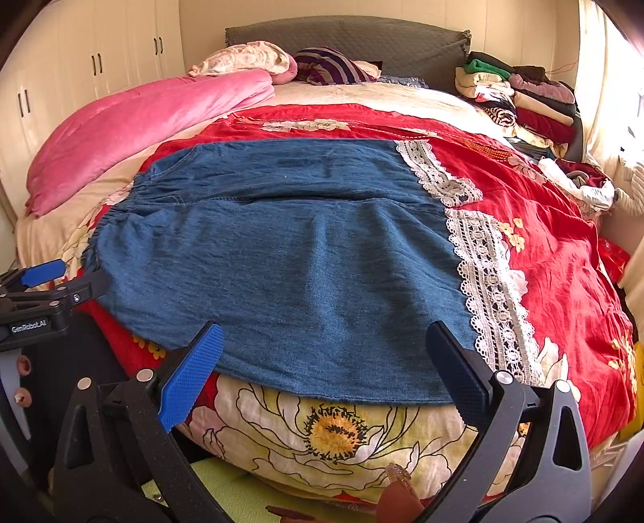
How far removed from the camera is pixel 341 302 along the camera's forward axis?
0.598 feet

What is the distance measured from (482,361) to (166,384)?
0.365ft

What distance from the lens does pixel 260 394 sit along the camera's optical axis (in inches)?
5.77

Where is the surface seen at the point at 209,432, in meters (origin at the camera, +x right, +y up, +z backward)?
(-0.086, -0.135, -0.139)

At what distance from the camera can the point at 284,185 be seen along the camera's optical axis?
0.28 meters

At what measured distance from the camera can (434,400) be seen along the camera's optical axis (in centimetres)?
13.2

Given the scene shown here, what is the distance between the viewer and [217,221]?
9.59 inches

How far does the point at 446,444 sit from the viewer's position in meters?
0.11

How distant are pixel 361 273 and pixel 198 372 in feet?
0.48

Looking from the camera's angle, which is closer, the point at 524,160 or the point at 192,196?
the point at 192,196

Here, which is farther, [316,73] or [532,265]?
[316,73]

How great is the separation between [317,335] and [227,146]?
35.0cm

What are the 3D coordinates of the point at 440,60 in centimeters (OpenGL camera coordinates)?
(92.8, 153.3, -131.4)

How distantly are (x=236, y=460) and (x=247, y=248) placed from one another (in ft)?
0.60

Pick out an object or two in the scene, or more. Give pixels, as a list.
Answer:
- grey headboard (362, 36)
- red floral bedspread (555, 241)

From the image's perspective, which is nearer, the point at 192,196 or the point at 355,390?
the point at 355,390

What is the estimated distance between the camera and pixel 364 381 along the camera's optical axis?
0.15 meters

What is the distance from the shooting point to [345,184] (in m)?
0.28
